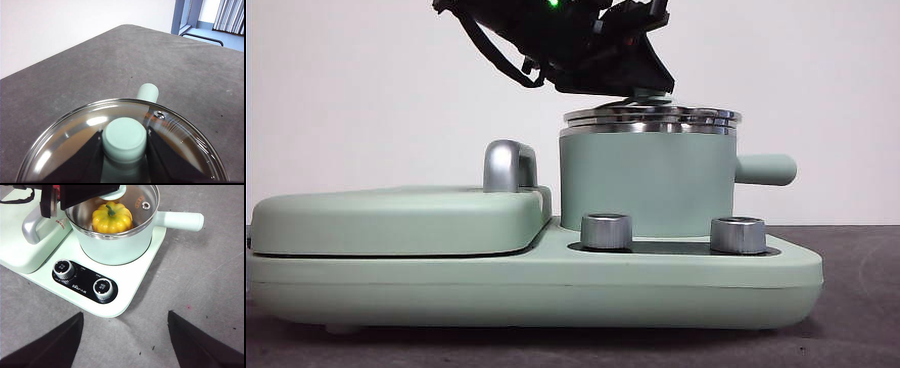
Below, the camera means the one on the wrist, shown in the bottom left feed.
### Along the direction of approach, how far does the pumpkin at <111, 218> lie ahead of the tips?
Approximately 23.4 centimeters

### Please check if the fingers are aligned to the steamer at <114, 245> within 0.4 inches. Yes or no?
No

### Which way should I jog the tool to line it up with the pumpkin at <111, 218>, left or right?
Left

